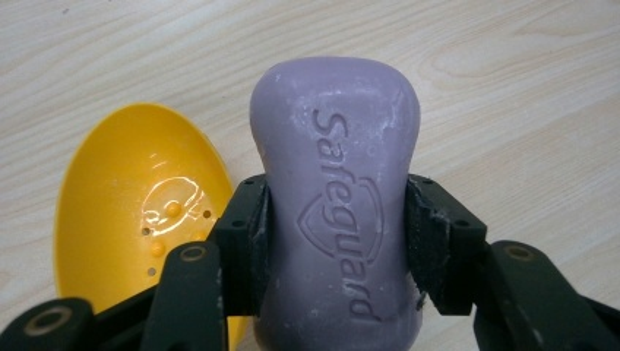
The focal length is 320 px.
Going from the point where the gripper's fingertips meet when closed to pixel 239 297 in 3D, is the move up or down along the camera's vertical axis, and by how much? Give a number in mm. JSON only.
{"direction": "down", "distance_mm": 19}

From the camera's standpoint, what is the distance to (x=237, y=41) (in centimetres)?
21.8

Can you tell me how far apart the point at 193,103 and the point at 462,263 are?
0.617ft

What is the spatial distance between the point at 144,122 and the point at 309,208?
113 millimetres

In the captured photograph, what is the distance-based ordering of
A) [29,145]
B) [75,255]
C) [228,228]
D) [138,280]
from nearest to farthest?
1. [228,228]
2. [75,255]
3. [138,280]
4. [29,145]

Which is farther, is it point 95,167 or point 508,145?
point 508,145

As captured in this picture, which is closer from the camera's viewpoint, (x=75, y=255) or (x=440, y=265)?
(x=440, y=265)

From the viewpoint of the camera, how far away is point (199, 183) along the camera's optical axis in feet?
0.56

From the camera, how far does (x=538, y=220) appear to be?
20.1 centimetres

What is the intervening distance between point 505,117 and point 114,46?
10.59 inches

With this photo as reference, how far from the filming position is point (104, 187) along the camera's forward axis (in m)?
0.15

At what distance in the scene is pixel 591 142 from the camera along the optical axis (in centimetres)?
21.5

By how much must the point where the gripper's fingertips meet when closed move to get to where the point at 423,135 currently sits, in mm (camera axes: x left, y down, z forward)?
(-65, -34, 96)

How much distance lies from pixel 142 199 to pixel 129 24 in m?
0.13

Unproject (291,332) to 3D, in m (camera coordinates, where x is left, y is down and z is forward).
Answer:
(0.004, 0.036, 0.073)

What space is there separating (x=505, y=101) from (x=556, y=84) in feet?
0.14

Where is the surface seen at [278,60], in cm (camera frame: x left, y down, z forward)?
(2.2, -7.8, 21.6)

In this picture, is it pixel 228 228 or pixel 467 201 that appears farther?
pixel 467 201

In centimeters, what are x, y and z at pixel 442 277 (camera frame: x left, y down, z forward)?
(-2.8, 2.2, 6.7)

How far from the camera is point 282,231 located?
3.00 inches

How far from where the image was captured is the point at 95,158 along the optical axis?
0.14 meters

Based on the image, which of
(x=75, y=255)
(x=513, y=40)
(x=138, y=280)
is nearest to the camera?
(x=75, y=255)

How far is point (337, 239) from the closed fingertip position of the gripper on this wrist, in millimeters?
43

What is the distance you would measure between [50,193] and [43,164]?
0.76 inches

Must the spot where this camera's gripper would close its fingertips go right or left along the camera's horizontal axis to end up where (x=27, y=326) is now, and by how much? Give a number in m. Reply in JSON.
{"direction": "left", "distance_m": 0.054}

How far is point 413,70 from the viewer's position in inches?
8.67

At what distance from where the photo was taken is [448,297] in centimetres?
6.8
